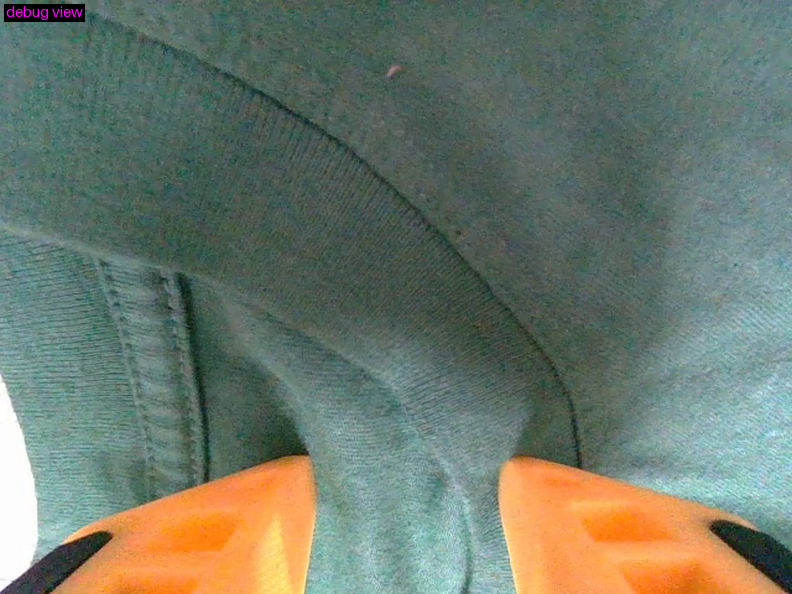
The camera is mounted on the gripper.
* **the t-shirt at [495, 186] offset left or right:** right 1.2 cm
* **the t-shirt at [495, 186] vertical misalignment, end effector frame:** up 5.6 cm
